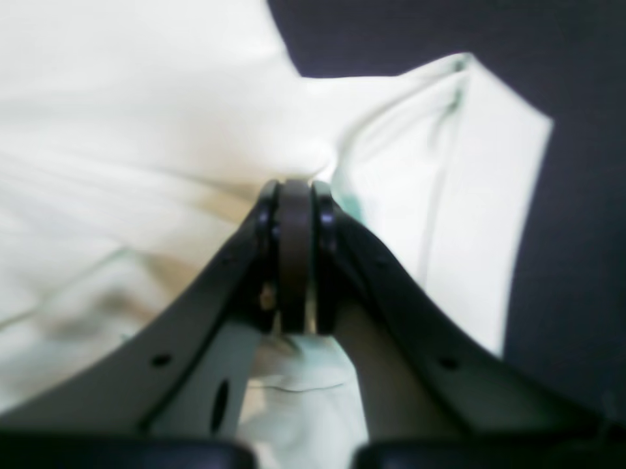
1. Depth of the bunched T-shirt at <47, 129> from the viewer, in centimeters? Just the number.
13.9
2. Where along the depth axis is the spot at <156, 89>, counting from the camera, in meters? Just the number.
0.137
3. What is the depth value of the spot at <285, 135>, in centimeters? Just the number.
13.9
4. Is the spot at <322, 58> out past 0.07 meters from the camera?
Yes
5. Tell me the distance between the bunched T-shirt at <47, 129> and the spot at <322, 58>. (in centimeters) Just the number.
11.3
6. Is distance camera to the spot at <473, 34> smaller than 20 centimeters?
Yes
